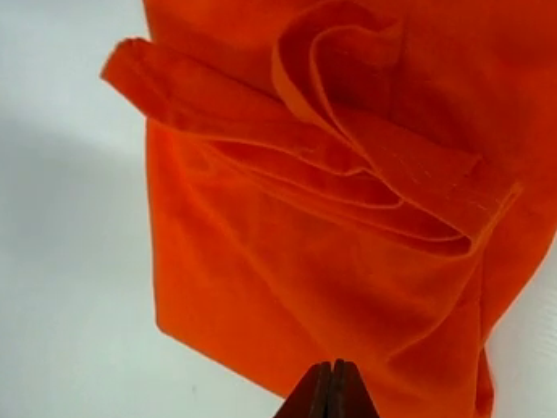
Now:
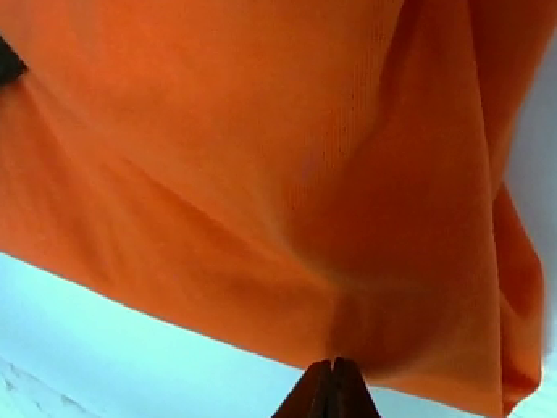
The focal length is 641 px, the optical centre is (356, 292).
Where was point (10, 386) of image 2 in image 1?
out of view
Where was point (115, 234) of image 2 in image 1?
out of view
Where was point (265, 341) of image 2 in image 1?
out of view
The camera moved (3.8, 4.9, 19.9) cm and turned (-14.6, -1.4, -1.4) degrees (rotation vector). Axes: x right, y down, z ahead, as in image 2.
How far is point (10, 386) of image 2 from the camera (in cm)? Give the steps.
In image 1: out of view, so can't triangulate
Depth by eye ≈ 32.9 cm
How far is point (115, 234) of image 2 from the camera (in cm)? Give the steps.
In image 1: out of view, so can't triangulate
Depth by eye ≈ 17.1 cm
